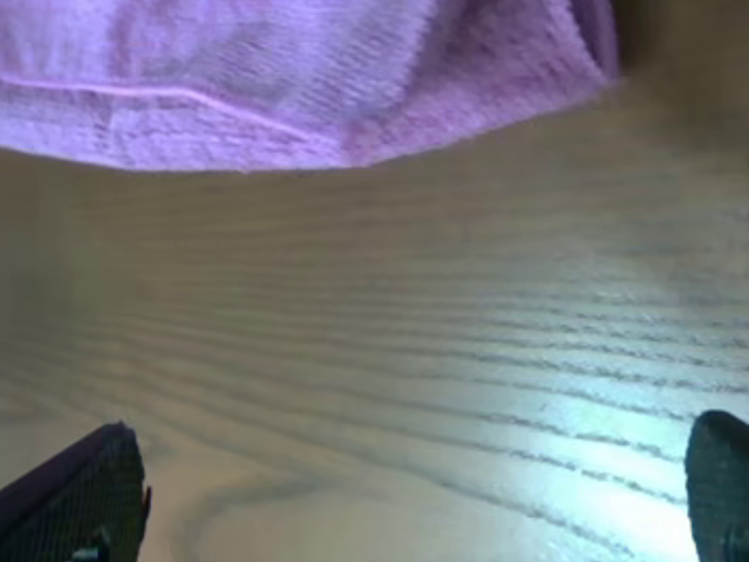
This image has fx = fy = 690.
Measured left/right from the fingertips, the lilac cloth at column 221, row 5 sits 0.054 metres to the left.
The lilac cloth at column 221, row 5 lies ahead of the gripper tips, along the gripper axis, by 0.138 metres.
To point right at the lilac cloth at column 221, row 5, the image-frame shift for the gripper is up.
